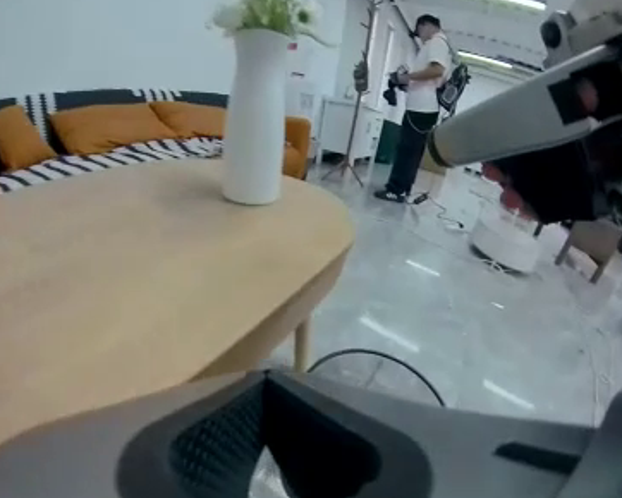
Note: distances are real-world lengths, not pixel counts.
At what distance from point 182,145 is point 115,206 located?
839 millimetres

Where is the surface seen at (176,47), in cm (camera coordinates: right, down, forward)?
(-71.9, -117.3, 112.5)

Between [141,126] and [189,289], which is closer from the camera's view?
[189,289]

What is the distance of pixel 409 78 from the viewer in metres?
1.651

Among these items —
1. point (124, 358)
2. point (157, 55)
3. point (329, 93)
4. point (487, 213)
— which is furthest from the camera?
point (329, 93)

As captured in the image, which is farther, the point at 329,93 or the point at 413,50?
the point at 413,50

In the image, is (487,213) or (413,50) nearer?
(487,213)

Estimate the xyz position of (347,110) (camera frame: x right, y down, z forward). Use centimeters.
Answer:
(43.5, -148.5, 264.6)

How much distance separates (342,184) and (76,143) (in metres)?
2.030

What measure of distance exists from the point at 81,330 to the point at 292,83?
2190 millimetres

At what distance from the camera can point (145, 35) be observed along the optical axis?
0.944 metres

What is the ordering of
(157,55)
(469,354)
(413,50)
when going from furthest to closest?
(413,50) → (157,55) → (469,354)

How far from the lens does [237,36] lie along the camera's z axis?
0.260 meters

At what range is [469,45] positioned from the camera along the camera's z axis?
4074 mm

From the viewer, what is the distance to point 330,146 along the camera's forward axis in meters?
2.902

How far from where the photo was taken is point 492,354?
82.4cm

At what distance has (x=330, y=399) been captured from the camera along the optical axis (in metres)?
0.085

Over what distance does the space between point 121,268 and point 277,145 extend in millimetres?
260

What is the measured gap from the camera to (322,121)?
280.5cm

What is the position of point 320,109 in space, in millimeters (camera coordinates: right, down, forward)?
(142, -1525, 2661)

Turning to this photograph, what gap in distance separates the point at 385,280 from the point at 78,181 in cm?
107.9

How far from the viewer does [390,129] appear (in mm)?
3532

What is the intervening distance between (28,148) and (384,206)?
6.895 ft
